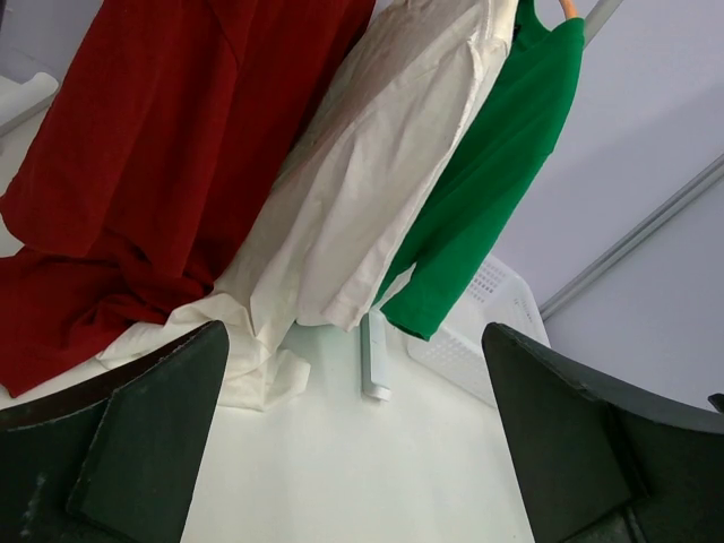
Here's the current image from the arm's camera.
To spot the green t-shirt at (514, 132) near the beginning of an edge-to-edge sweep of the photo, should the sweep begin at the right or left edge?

Right.

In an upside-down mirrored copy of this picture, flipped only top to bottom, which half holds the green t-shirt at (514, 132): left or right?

Right.

